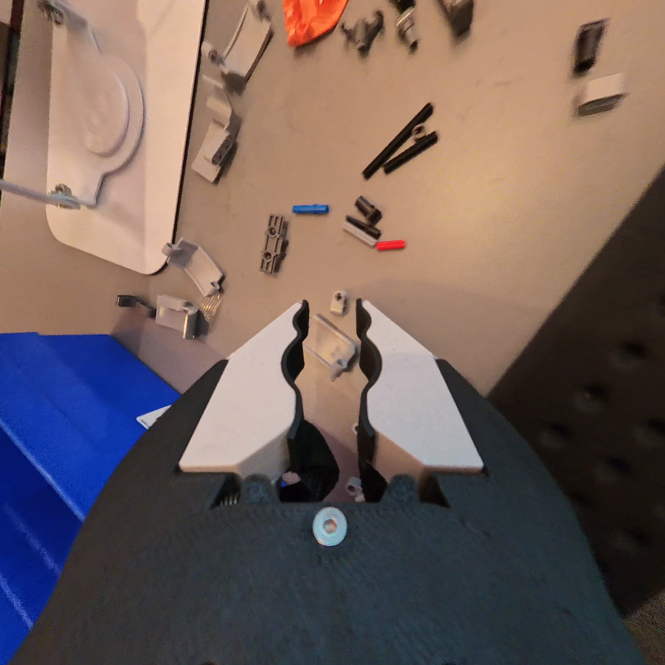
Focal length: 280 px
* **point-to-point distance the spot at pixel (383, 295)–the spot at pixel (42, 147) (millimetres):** 360
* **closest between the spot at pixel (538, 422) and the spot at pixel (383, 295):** spot at pixel (538, 422)
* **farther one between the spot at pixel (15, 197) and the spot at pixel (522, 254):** spot at pixel (15, 197)
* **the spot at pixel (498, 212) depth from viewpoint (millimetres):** 142
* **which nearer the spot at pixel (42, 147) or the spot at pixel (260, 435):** spot at pixel (260, 435)
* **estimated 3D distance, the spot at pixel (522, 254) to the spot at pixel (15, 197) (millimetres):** 468
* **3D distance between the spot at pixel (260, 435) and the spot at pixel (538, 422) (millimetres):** 128
